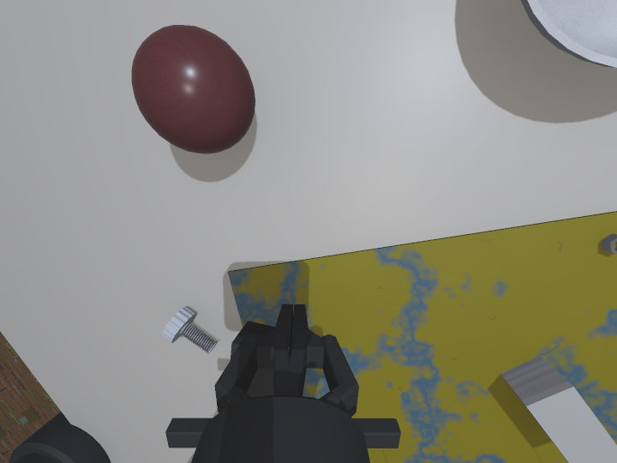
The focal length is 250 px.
(1) Let me check the distance from the ball at (193, 89) to the bolt at (187, 330).
Solution: 15.1 cm
(2) between the ball at (193, 89) and the bolt at (187, 330) which is further from camera
Solution: the bolt
(3) distance from camera to the block at (561, 412)?
Solution: 13.4 cm
(4) farther from camera: point (34, 45) or point (182, 460)?
Solution: point (182, 460)
